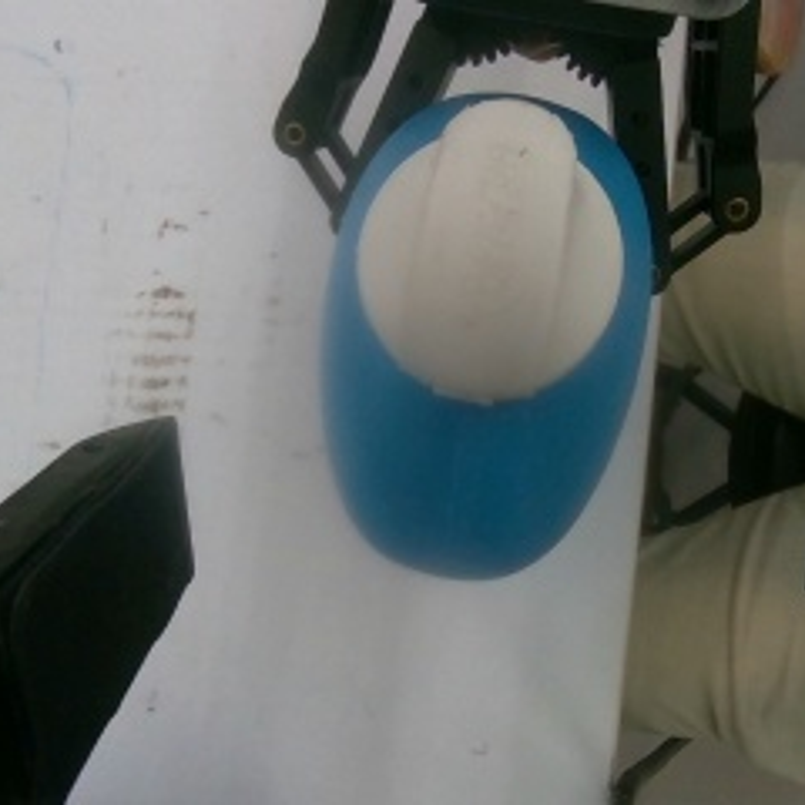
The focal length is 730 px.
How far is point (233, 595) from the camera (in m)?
0.35
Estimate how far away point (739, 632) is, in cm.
45.4
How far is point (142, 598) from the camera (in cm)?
8.4
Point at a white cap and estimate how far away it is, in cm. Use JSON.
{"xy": [488, 253], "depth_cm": 8.9}
